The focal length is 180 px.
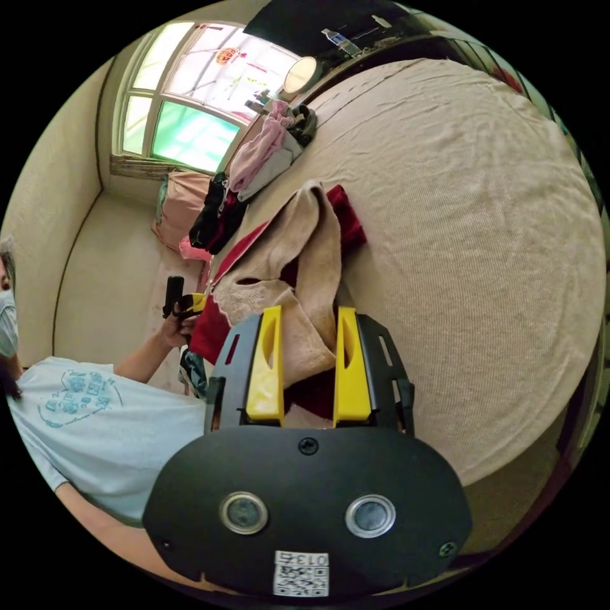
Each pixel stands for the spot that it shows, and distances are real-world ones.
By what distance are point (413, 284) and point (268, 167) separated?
1.820 ft

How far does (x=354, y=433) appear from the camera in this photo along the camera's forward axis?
47mm

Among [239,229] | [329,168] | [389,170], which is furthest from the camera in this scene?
[239,229]

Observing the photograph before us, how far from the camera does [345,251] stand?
7.95 inches

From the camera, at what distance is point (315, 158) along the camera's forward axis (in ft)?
1.034

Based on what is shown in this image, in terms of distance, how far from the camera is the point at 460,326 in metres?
0.101

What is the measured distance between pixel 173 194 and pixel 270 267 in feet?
7.441

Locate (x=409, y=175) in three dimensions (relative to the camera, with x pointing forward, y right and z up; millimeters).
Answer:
(147, 117, 152)

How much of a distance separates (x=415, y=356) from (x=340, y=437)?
108 millimetres

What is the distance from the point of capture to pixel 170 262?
7.111ft

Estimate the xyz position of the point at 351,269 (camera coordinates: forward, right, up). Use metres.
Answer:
(0.191, 0.050, 0.045)

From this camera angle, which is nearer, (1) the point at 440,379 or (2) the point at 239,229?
(1) the point at 440,379

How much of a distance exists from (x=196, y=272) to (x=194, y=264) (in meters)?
0.144

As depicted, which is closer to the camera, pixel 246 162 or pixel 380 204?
pixel 380 204

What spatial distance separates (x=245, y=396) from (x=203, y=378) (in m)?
0.887

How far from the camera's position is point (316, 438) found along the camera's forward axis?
0.046 m

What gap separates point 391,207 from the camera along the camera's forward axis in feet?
0.533

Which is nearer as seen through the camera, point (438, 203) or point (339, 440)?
point (339, 440)

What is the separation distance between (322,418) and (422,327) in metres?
0.135

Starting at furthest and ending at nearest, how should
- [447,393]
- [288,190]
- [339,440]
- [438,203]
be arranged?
[288,190] > [438,203] > [447,393] > [339,440]

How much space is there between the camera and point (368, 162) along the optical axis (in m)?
0.196

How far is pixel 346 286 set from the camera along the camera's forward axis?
19.1cm

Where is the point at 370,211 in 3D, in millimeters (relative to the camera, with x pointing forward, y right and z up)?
(184, 75, 115)
